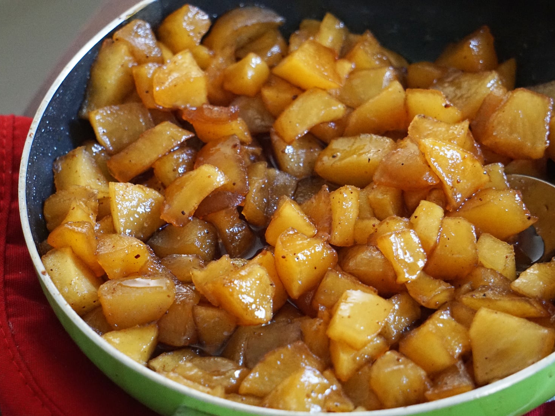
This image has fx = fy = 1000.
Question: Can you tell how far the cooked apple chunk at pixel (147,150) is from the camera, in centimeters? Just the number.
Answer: 40.3

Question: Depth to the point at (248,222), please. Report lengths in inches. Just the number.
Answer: 15.8

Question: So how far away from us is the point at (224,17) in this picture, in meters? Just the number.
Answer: 0.450

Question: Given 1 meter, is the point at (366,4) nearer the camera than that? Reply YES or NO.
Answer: YES.

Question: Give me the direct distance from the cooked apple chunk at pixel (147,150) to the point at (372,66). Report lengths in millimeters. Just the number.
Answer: 110

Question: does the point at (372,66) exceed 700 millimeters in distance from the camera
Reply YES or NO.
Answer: NO.

